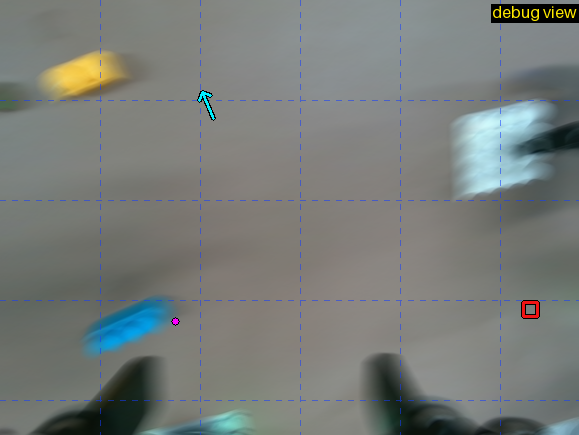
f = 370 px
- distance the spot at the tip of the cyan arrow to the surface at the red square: 71.9 cm
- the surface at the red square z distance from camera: 71.3 cm
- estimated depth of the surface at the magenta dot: 58.4 cm
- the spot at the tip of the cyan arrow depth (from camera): 49.0 cm
